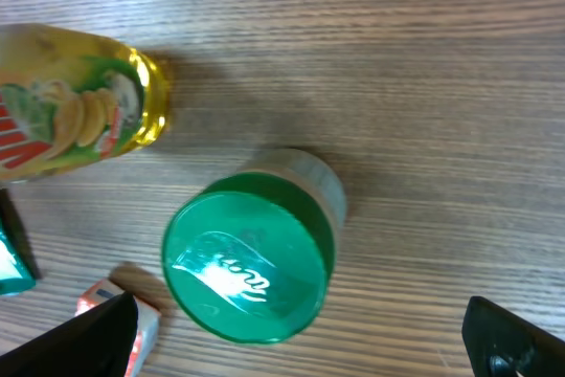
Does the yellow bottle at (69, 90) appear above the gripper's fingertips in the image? yes
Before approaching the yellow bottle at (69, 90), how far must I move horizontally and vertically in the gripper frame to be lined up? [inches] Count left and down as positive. [+3.7, -2.0]
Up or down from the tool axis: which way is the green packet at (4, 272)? down
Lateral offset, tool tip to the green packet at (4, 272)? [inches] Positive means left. +9.2
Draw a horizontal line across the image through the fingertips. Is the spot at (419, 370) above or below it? below
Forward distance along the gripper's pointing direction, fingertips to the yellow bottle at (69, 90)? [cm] 6.8
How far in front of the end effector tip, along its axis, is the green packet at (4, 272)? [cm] 13.9
